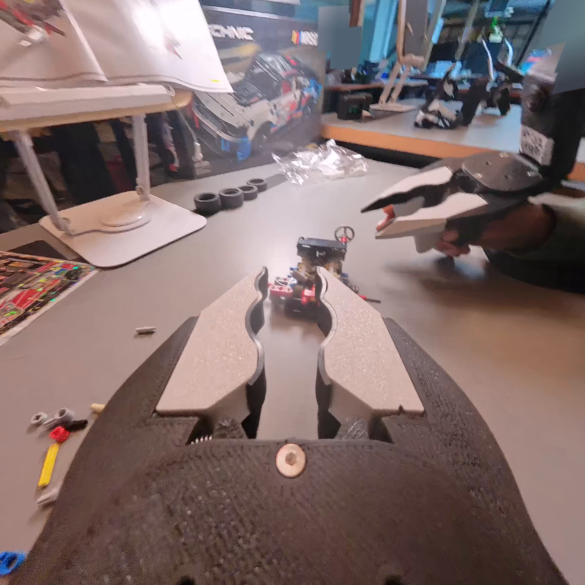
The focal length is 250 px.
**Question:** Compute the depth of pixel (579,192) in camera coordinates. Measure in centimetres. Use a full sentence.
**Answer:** The camera is separated from pixel (579,192) by 49.8 cm.

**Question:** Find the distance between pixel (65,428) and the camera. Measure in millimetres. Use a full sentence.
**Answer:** The estimated depth of pixel (65,428) from the camera is 169 mm.

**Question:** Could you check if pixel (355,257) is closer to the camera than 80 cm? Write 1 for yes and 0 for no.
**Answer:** 1

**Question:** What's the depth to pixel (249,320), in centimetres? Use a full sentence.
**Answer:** The camera sees pixel (249,320) at a depth of 9.4 cm.

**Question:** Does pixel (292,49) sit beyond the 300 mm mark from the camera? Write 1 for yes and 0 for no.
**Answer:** 1

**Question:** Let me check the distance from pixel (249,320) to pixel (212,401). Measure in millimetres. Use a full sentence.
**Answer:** The distance separating pixel (249,320) and pixel (212,401) is roughly 35 mm.

